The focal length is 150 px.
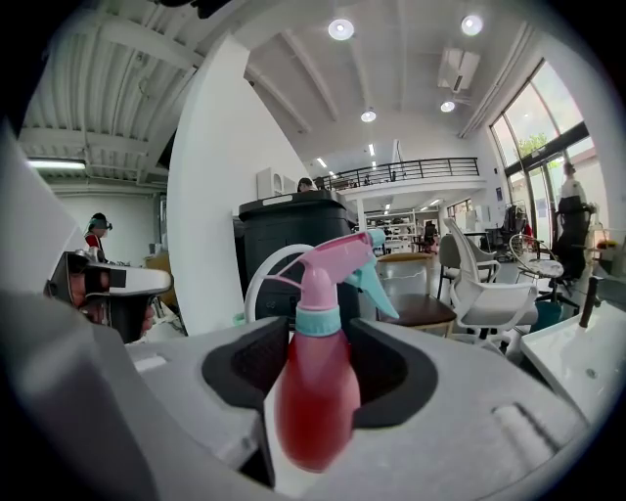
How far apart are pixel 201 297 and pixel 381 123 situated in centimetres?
656.1

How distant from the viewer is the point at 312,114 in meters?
4.39

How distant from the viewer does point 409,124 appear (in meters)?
3.83

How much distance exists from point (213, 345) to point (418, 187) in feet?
20.19

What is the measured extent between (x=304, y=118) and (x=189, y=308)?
654.0 centimetres

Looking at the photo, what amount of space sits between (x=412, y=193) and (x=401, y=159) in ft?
4.68

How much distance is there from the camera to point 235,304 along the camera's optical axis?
60.2 cm

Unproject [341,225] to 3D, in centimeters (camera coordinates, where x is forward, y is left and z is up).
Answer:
(63.0, -11.0, 9.2)

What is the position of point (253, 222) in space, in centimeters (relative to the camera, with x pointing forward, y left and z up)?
(65.4, 29.3, 11.3)

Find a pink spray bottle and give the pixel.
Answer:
(315,391)

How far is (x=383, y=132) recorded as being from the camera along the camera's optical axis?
4360mm

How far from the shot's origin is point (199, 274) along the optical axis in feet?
1.53

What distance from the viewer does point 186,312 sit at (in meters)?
0.40

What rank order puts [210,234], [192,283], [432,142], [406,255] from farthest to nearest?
1. [432,142]
2. [406,255]
3. [210,234]
4. [192,283]

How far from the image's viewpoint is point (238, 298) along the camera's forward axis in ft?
2.04

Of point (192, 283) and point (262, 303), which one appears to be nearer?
point (192, 283)

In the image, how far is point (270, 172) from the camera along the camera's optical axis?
183.0 centimetres

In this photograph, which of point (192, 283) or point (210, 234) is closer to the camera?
point (192, 283)
